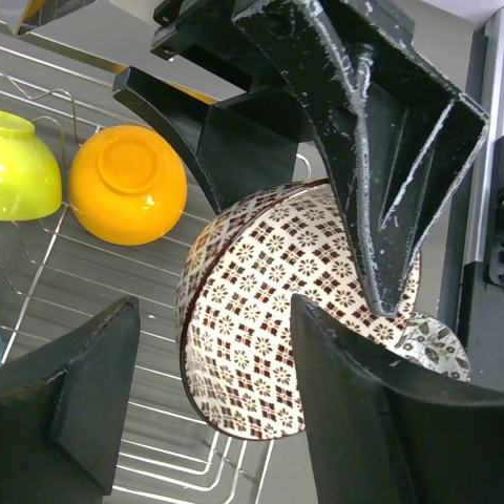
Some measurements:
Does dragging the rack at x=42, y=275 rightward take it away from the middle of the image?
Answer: No
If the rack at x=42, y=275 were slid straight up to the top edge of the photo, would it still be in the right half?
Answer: No
